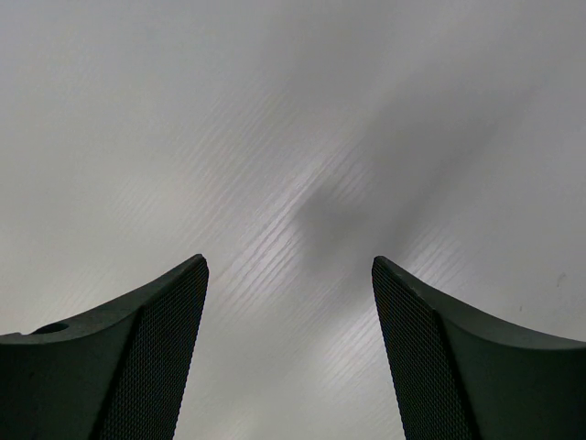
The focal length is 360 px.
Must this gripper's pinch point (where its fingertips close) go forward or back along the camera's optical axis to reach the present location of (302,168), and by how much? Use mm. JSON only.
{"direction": "forward", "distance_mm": 80}

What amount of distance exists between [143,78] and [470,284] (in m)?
0.252

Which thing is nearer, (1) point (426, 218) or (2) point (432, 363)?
(2) point (432, 363)

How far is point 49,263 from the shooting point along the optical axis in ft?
0.917

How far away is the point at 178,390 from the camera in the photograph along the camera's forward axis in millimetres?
112

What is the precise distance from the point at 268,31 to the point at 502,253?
0.196 m

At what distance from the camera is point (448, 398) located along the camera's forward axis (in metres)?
0.076

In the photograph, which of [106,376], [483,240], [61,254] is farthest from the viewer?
[61,254]

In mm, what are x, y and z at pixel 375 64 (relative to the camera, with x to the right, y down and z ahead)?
(49, -92, 213)

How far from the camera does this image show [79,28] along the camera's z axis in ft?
0.822

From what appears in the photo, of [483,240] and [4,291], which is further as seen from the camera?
[4,291]

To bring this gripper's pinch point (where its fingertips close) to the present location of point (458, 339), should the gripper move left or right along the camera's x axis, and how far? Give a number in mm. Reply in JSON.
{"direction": "right", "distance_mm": 36}

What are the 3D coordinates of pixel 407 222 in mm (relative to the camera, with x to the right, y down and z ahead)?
(69, 2, 219)

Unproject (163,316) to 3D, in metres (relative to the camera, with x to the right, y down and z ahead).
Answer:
(-0.037, 0.027, 0.100)

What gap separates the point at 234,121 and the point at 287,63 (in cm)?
4.9

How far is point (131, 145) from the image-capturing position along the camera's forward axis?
0.252m

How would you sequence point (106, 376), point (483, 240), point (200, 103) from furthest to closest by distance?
1. point (200, 103)
2. point (483, 240)
3. point (106, 376)

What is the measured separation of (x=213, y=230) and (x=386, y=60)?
15.4 cm

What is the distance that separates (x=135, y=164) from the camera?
0.253 meters

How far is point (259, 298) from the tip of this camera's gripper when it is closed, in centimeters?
10.5

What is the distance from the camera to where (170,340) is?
105 millimetres

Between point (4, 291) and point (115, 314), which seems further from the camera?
point (4, 291)

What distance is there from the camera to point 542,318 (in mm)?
209

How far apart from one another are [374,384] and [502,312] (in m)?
0.092

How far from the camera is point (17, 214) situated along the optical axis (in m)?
0.280

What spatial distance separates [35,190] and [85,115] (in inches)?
2.90

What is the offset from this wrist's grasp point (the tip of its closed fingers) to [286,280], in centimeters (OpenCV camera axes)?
(-0.3, 2.2, 9.0)
